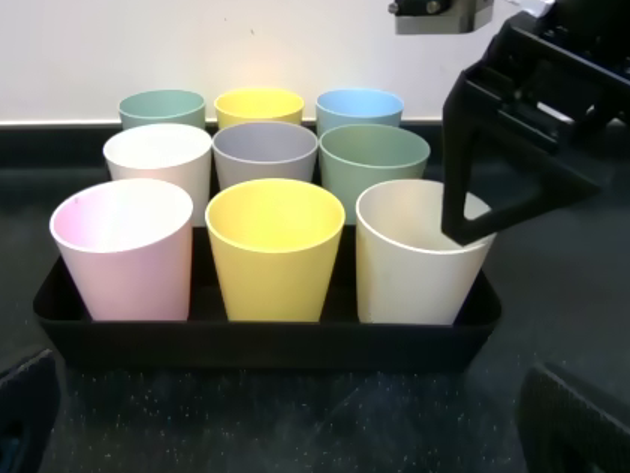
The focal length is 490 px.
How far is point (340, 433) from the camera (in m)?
0.25
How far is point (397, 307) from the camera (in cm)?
26.2
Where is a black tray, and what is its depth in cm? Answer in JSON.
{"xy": [244, 342], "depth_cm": 26.7}
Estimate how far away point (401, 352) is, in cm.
27.5
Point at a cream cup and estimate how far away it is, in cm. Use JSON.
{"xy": [422, 258], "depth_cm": 23.6}
